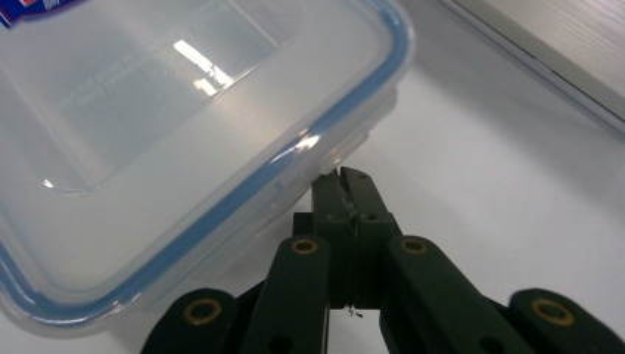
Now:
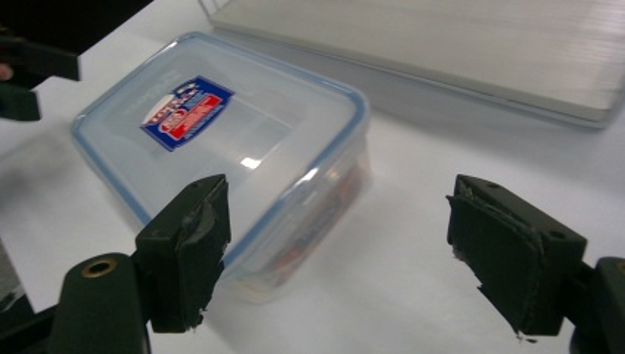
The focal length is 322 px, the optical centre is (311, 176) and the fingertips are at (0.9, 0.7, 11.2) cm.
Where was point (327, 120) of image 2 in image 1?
[342, 48]
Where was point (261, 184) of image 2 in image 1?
[213, 137]
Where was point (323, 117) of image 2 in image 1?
[334, 40]
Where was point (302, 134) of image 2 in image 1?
[295, 63]
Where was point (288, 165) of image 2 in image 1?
[266, 115]
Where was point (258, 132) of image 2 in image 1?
[217, 30]
